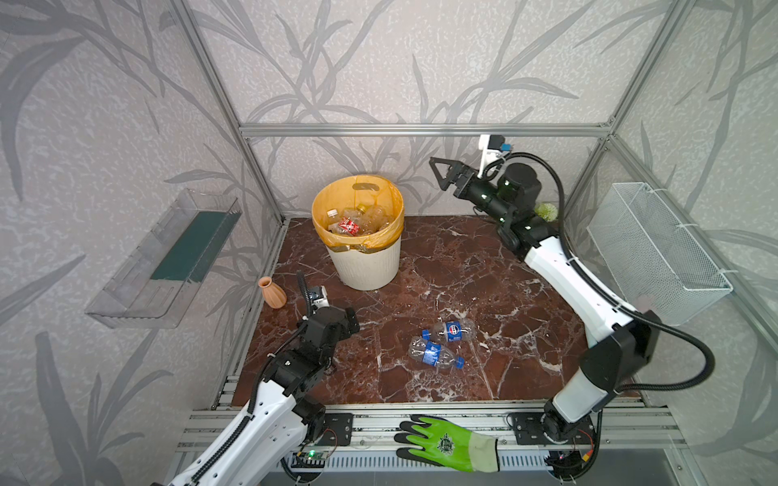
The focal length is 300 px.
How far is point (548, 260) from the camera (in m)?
0.518
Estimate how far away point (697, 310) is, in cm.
66.3
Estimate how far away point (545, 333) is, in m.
0.917
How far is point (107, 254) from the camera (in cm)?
56.3
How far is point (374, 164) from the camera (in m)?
1.087
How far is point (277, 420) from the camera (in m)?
0.510
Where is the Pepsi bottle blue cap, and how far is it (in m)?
(448, 331), 0.862 m
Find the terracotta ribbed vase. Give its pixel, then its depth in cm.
(272, 294), 90.6 cm
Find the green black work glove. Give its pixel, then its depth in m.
(435, 442), 0.716 m
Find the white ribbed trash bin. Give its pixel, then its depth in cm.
(365, 271), 90.5 cm
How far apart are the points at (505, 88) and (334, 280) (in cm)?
82.1
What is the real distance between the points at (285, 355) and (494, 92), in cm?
89.1
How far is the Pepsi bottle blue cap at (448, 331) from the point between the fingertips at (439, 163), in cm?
47.6
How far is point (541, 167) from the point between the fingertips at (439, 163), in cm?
21.7
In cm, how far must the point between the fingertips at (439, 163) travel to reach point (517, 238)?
24.9
